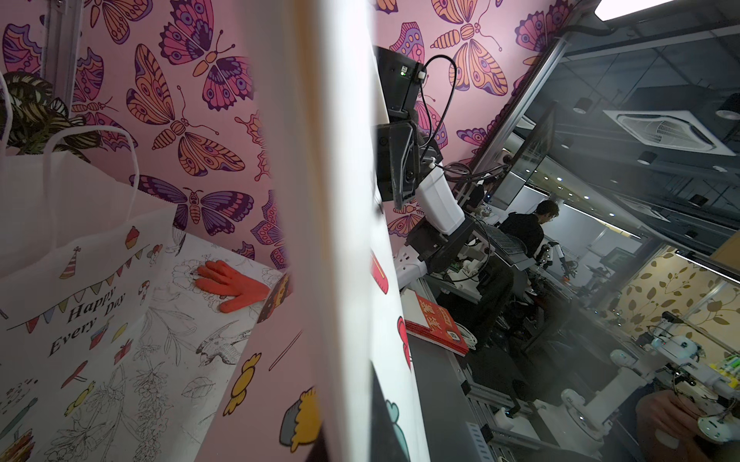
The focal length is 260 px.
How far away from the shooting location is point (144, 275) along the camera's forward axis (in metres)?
0.349

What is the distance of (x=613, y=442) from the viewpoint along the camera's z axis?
66.1 centimetres

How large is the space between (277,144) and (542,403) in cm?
101.8

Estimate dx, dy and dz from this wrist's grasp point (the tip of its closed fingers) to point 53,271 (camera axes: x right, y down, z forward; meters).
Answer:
(-0.260, -0.014, 0.126)

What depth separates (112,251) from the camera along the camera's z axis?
276 mm

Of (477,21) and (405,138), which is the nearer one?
(405,138)

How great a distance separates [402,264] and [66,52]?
2.757ft

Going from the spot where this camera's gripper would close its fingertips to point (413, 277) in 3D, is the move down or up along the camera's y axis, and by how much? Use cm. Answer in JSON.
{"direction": "down", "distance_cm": 4.7}

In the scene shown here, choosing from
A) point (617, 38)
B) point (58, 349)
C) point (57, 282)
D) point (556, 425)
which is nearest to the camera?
point (57, 282)

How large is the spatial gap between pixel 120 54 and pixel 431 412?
3.446 feet

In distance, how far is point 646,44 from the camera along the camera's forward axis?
0.548 metres

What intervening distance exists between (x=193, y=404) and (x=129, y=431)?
7.7cm

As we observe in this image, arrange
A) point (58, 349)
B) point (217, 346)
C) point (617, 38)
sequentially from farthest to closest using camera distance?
point (617, 38) > point (217, 346) > point (58, 349)

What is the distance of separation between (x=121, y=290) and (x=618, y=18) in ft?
2.948

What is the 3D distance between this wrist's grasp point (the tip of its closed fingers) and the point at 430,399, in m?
0.678

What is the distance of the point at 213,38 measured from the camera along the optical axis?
58.0cm

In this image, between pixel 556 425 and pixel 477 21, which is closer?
pixel 477 21

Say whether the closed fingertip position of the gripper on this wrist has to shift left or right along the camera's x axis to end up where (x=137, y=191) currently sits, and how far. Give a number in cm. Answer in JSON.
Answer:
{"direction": "left", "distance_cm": 27.9}

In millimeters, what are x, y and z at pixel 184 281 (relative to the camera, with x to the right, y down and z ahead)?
(-388, 115, 581)

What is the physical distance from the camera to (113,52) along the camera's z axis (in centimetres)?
58.0

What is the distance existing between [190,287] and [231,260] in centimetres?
13.6

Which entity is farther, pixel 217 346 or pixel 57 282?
pixel 217 346

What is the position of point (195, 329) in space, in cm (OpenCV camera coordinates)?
(-31.6, 18.9, 50.5)

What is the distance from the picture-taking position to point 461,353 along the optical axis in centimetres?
84.4

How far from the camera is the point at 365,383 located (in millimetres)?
78

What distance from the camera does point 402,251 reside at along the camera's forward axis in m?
0.552

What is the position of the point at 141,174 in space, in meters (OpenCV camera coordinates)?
(-0.568, -0.128, 0.681)
